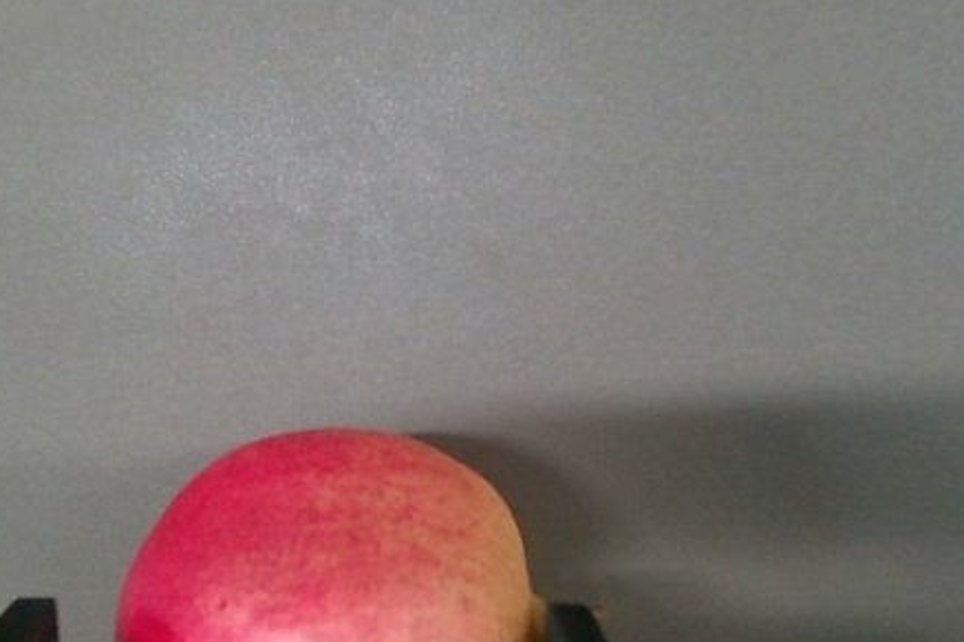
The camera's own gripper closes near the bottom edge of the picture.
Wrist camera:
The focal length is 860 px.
Input: What's the distance from the claw tips to the round red fruit at (327, 629)?
(a) 4 cm (b) 7 cm (c) 14 cm
Output: (a) 4 cm
